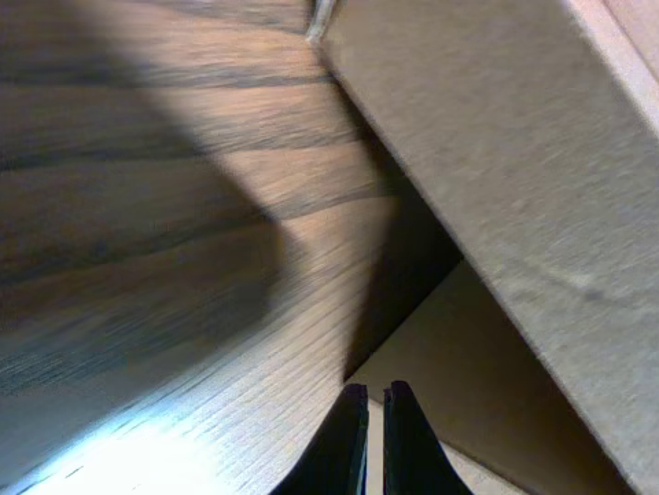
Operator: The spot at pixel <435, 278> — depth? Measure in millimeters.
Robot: About 183 mm from the camera.
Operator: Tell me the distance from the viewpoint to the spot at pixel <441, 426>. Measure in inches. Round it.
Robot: The spot at pixel <441, 426> sits about 5 in away.
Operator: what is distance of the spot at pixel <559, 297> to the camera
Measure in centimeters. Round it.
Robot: The depth is 7 cm.
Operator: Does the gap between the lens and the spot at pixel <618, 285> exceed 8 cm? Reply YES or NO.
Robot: NO
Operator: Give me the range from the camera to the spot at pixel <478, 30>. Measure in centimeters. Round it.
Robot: About 6 cm.
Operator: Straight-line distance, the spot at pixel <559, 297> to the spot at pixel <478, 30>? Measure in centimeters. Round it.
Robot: Estimated: 5 cm.
